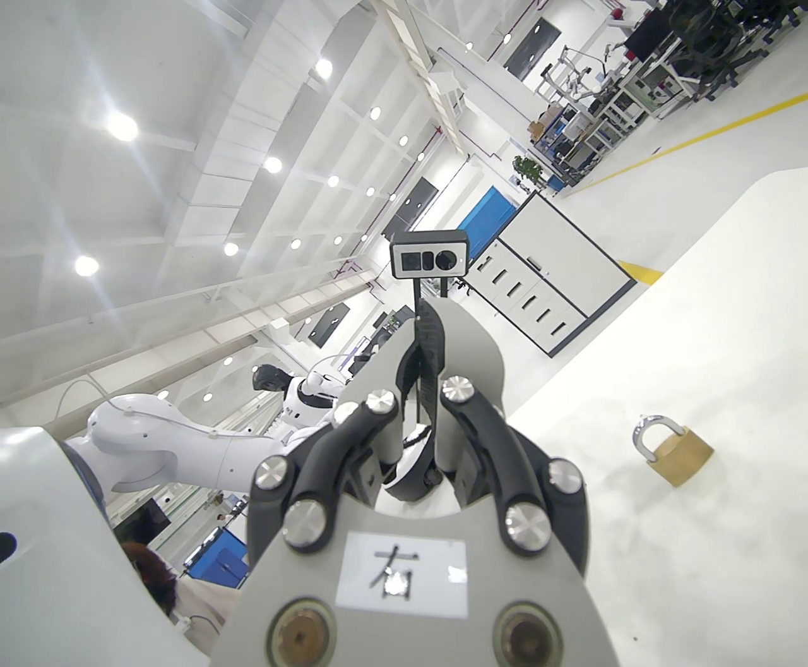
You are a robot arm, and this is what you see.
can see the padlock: true
